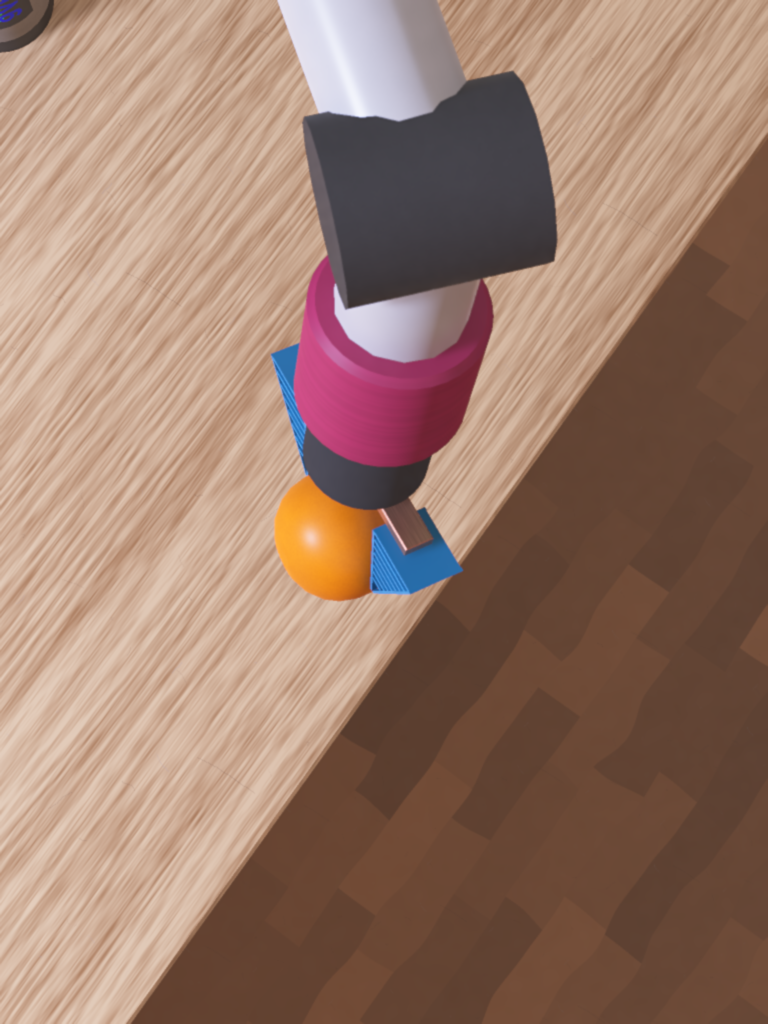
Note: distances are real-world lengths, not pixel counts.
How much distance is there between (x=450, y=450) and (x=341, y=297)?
0.382 meters

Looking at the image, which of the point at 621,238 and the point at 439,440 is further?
the point at 621,238

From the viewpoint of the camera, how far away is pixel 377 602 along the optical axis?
3.245ft

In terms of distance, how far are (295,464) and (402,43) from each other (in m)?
0.432

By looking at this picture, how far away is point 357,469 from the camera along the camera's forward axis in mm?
739

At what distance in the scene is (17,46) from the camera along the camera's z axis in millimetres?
1019

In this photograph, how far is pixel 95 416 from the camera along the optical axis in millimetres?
997

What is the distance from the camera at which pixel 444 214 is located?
1.918 feet

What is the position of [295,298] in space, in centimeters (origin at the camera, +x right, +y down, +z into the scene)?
(-5.0, -12.1, 101.0)

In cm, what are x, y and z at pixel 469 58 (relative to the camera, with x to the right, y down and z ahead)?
(5.0, -26.3, 103.2)

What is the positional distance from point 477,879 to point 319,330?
50.23 inches

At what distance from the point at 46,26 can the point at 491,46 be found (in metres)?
0.257

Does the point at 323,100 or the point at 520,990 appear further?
the point at 520,990

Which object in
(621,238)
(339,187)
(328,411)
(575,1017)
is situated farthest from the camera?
(575,1017)

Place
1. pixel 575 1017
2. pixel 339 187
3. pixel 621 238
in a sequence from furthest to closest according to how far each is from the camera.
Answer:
pixel 575 1017
pixel 621 238
pixel 339 187

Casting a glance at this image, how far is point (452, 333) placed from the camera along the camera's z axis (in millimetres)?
662

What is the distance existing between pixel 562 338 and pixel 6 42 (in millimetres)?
357

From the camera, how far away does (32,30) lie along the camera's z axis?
3.318ft

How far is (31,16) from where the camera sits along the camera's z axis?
0.997 meters

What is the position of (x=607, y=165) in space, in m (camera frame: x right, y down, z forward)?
(0.129, -0.200, 1.027)

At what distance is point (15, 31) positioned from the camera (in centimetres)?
100.0

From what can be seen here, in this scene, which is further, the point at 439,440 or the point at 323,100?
the point at 439,440

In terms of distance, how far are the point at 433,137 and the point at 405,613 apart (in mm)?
443
